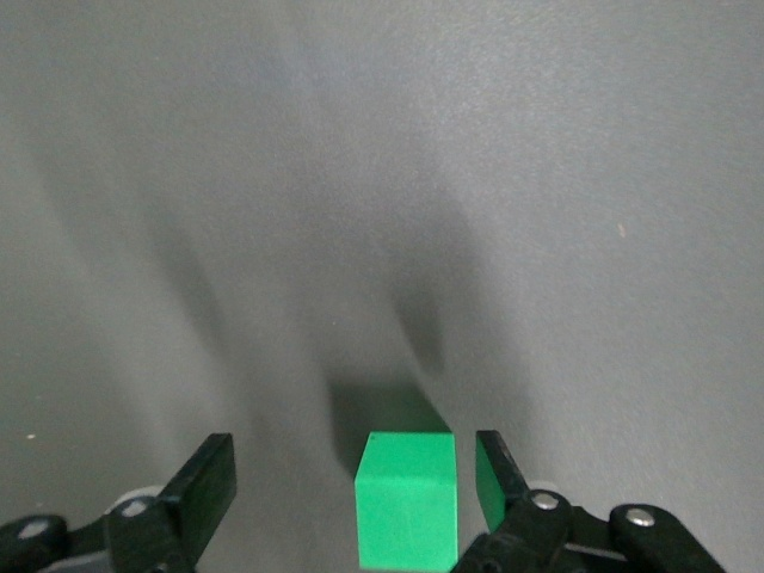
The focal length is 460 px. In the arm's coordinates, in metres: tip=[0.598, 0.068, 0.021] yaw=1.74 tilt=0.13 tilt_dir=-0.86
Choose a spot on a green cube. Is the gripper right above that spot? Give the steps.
Green cube: at (407, 499)
Going straight down, the gripper lands at: (356, 466)
Error right in the picture ≈ 0.019 m
Error up in the picture ≈ -0.006 m
Picture right, in the arm's axes = (cos(yaw), sin(yaw)) = (cos(1.74), sin(1.74)) = (-0.168, 0.986)
Picture up, in the arm's axes = (-sin(yaw), cos(yaw)) = (-0.986, -0.168)
Move = error right × picture right + error up × picture up = 0.019 × (-0.168, 0.986) + (-0.006) × (-0.986, -0.168) = (0.003, 0.020) m
Goal = tip + move = (0.598, 0.068) + (0.003, 0.020) = (0.601, 0.088) m
Distance to move = √(0.003² + 0.020²) = 0.02022 m
Lined up (within 0.02 m)? 0.02022 ≥ 0.02, so no
